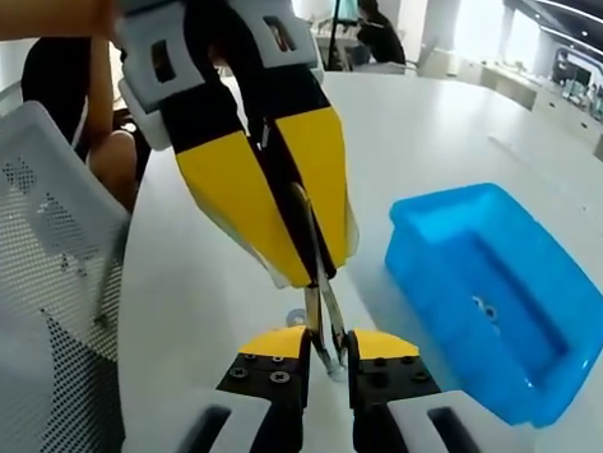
- For the log: distance between the spot at pixel 151,60 and the spot at pixel 270,259?
a) 25cm
b) 14cm
c) 5cm
d) 8cm
- d
- Say the depth of the spot at pixel 208,359.
a) 5cm
b) 10cm
c) 14cm
d) 7cm
- c
- how far apart the spot at pixel 208,359 and the spot at pixel 525,272
a) 11cm
b) 113cm
c) 24cm
d) 52cm
- c
- Where along the depth axis is the spot at pixel 270,259, counting from the camera?
a) 4cm
b) 7cm
- b
- Of the two, the spot at pixel 151,60 and the spot at pixel 492,13, which is closest to the camera?
a) the spot at pixel 151,60
b) the spot at pixel 492,13
- a
